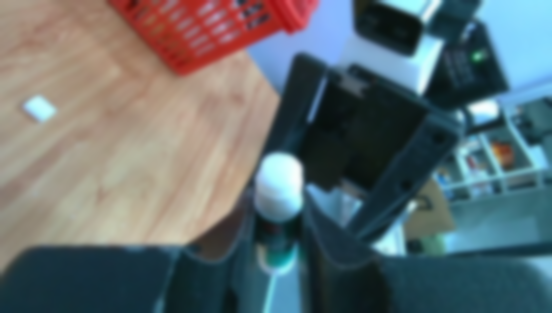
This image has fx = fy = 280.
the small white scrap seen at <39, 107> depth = 11.4in
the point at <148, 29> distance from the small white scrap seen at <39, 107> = 8.1in
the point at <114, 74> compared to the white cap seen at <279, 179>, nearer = The white cap seen at <279, 179>
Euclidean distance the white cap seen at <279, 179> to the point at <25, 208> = 11.8in
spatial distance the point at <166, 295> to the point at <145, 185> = 15.1in
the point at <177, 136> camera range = 17.6in
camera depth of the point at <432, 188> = 129.8in
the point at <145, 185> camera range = 14.9in
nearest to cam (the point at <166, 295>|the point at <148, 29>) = The point at <166, 295>
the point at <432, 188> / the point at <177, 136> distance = 136.7in
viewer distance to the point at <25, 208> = 10.6in
